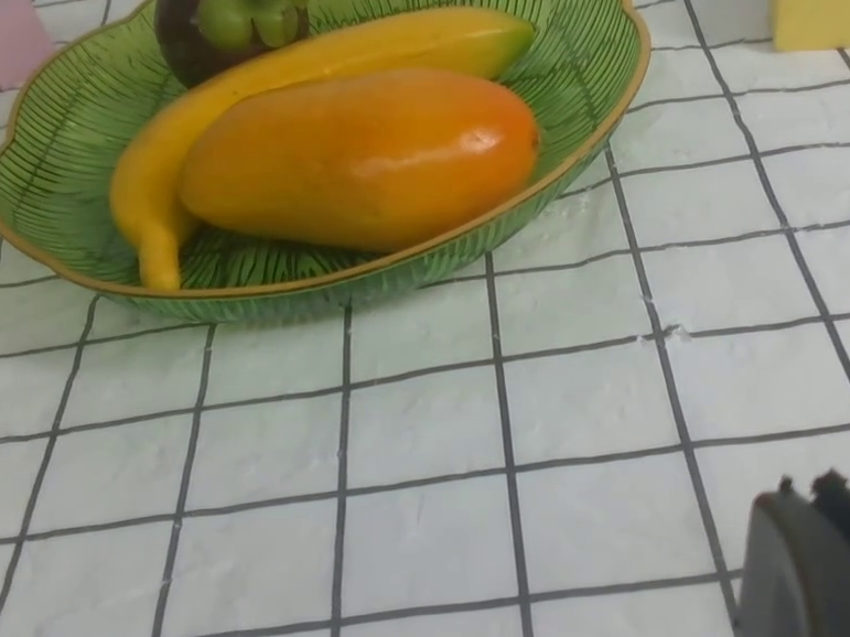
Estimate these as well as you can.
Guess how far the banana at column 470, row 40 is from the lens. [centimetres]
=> 39.4
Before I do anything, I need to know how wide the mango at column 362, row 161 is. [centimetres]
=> 5.6
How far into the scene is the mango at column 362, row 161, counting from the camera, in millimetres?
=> 310
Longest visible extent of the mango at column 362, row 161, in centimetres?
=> 12.1
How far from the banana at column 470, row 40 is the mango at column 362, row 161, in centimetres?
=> 11.1
